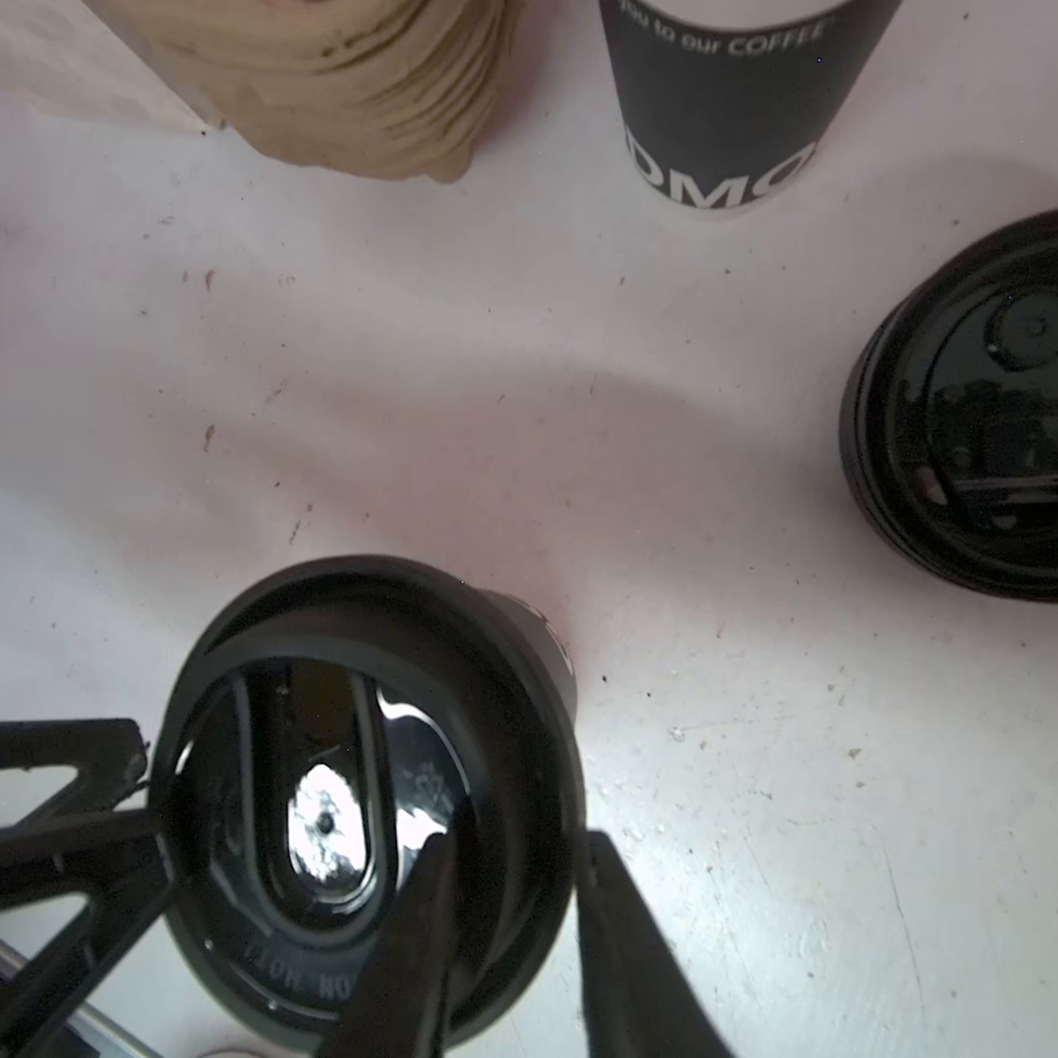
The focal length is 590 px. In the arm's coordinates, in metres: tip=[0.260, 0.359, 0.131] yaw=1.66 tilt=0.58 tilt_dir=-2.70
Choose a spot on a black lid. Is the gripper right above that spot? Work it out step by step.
Black lid: at (331, 795)
Where the gripper would land: (521, 861)
Offset right in the image ≈ -0.036 m
Offset up in the image ≈ 0.006 m
Image right, in the arm's axes = (cos(yaw), sin(yaw)) = (cos(1.66), sin(1.66)) = (-0.089, 0.996)
Image up, in the arm's axes = (-sin(yaw), cos(yaw)) = (-0.996, -0.089)
Move = offset right × image right + offset up × image up = -0.036 × (-0.089, 0.996) + 0.006 × (-0.996, -0.089) = (-0.003, -0.036) m
Goal = tip + move = (0.260, 0.359) + (-0.003, -0.036) = (0.257, 0.323) m
Distance to move = √((-0.003)² + (-0.036)²) = 0.036 m
Lined up (within 0.02 m)? 0.036 ≥ 0.02, so no
